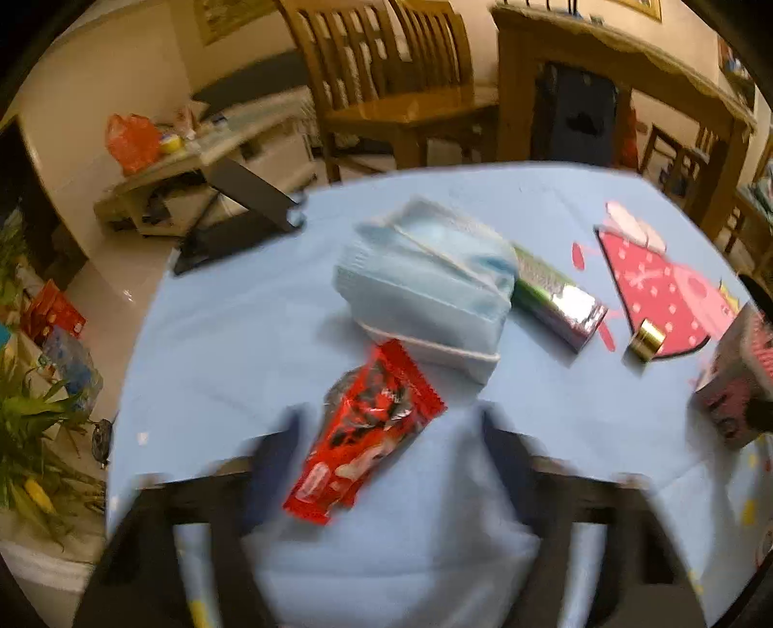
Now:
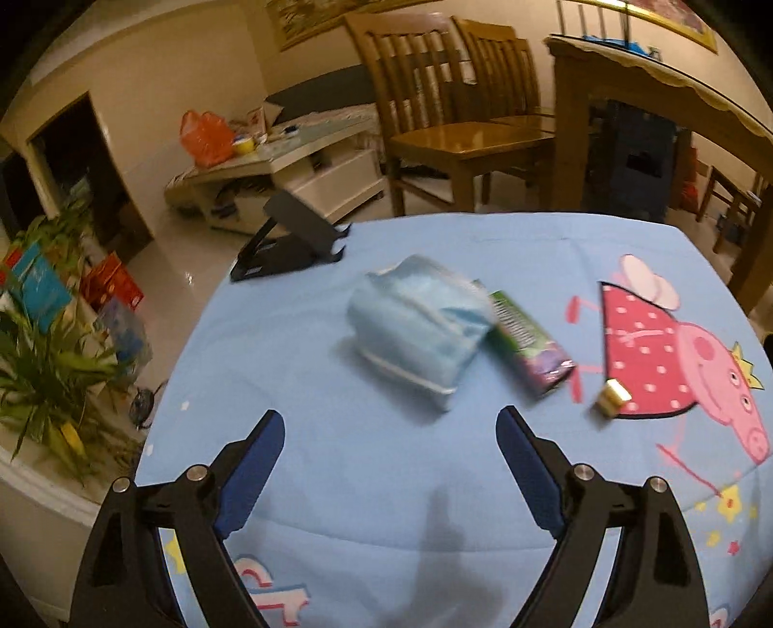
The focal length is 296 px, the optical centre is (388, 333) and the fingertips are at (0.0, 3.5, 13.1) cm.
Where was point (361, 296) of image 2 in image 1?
[357, 256]
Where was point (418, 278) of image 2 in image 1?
[424, 227]
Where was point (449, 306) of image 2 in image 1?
[471, 254]
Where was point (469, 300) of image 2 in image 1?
[490, 246]
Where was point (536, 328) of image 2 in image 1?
[557, 275]
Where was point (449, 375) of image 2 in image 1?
[493, 337]
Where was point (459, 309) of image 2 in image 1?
[482, 257]
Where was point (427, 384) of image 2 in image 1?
[466, 353]
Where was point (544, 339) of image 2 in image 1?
[570, 286]
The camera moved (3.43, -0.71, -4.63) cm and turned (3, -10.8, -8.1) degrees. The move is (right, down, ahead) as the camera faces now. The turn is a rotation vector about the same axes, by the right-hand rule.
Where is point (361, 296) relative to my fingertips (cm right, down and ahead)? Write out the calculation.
In image 1: (357, 256)
Lens distortion: small
Corrected for the turn = (357, 256) rotated by (-3, 10.8, 8.1) degrees = (423, 273)
Disparity in x = 423 - 361 = 62 px
Pixels from centre = 423 - 388 = 35 px
Depth = (focal length * move right - pixels from centre * move ahead) / disparity = (296 * 3.43 - 35 * (-4.63)) / 62 = (1015.28 - (-162.05)) / 62 = 1177.33 / 62 = 19.0 cm
Right of the camera = (x - centre x) * depth / focal length = (361 - 388) * 19.0 / 296 = -1.7 cm
Down from the camera = (y - centre y) * depth / focal length = (296 - 333) * 19.0 / 296 = -2.4 cm
From the fingertips = (right, down, depth) - fingertips = (-1.7, -2.4, 19.0) - (0.0, 3.5, 13.1) = (-1.7, -5.9, 5.9) cm
Between the fingers? no
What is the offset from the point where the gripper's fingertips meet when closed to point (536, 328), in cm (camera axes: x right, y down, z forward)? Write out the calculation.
In image 1: (557, 275)
Lens distortion: too large to triangulate
Depth by eye ~ 18.0 cm
Right of the camera ~ 9.8 cm
Down from the camera ~ -0.3 cm
From the fingertips = (right, down, depth) - fingertips = (9.8, -0.3, 18.0) - (0.0, 3.5, 13.1) = (9.8, -3.8, 4.9) cm
Between the fingers? no
